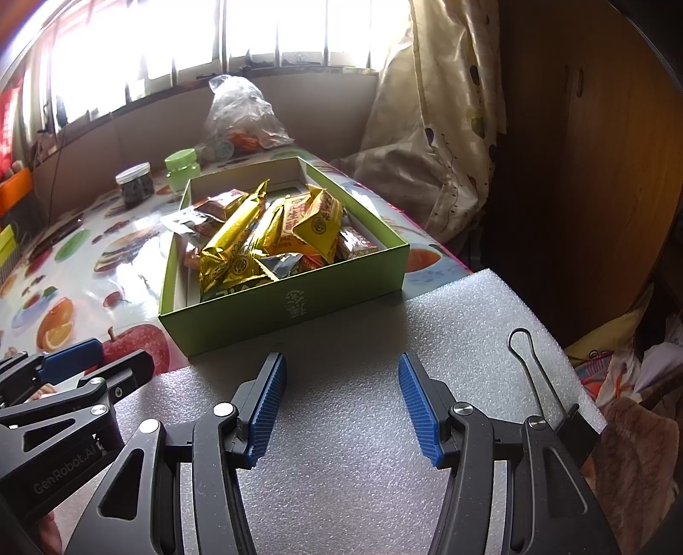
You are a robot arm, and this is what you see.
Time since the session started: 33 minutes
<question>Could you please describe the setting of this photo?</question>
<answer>A tabletop indoors, beside a bright window</answer>
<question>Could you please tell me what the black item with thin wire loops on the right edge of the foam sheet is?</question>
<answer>A binder clip</answer>
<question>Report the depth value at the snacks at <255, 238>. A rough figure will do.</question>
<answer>The snacks at <255, 238> sits about 7 inches away.</answer>
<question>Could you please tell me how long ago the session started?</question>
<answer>The session started 33 minutes ago.</answer>
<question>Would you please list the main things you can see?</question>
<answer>Green box, wrapped snacks, jars, plastic bag, curtain, binder clip, grippers</answer>
